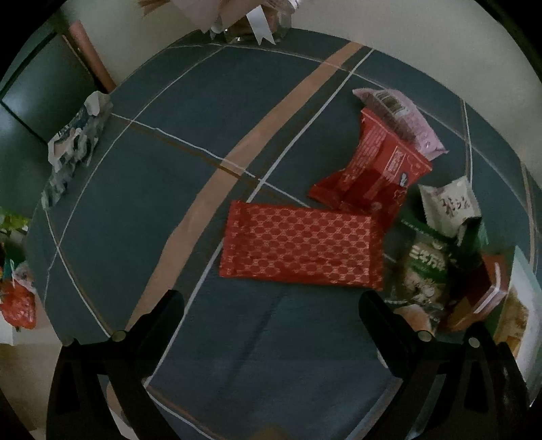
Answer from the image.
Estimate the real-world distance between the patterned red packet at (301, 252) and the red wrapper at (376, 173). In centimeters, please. 7.5 cm
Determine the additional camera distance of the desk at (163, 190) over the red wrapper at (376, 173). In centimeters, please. 5.7 cm
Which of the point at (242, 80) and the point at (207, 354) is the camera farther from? the point at (242, 80)
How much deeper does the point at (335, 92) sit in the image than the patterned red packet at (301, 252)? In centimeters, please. 5.5 cm
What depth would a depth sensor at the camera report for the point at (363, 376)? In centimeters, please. 12.1 cm
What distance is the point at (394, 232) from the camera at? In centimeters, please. 14.9 cm
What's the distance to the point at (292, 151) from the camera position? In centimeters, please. 17.7 cm
